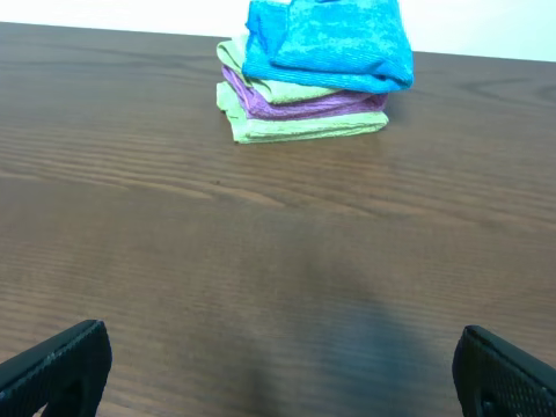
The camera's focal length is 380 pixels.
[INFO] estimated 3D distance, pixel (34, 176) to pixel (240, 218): 195 millimeters
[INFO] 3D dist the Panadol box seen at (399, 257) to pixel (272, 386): not found
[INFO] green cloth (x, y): (300, 129)
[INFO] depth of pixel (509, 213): 312 millimeters
